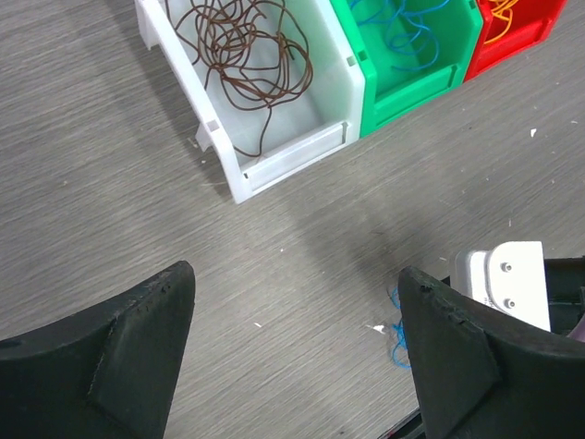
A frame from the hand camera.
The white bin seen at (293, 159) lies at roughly 32 cm from the camera.
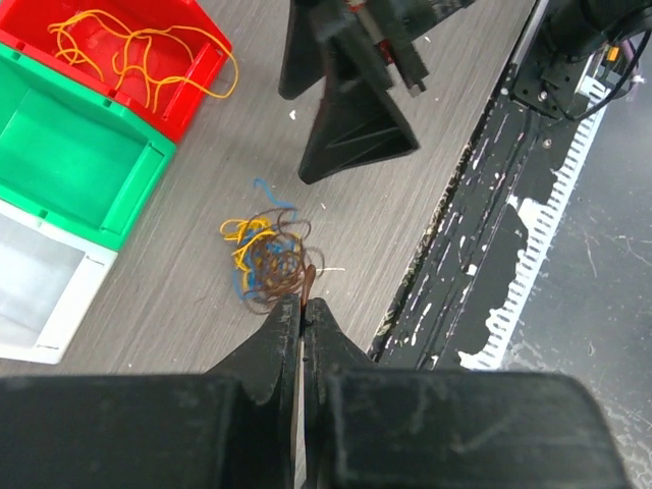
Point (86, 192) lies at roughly 44 cm from the camera.
